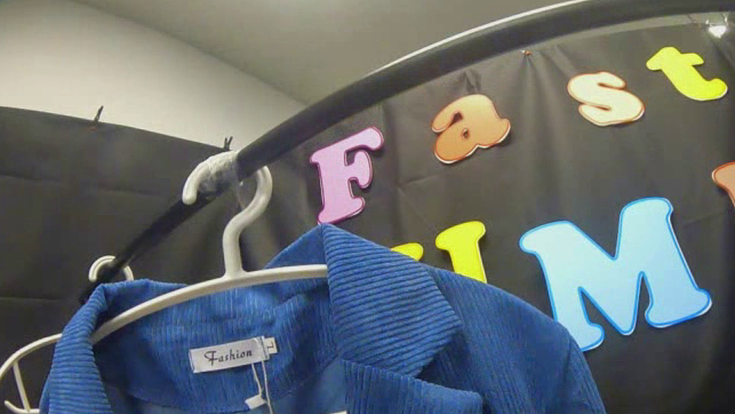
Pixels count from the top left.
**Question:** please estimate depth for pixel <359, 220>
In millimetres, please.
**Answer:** About 920 mm

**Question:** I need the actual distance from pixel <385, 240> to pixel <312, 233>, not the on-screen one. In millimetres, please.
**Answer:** About 650 mm

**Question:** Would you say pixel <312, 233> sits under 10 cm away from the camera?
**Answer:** No

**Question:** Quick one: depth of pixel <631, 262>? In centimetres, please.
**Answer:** About 52.5 cm

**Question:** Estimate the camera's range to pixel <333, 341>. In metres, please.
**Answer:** About 0.190 m

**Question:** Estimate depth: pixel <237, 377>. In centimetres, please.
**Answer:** About 17.3 cm

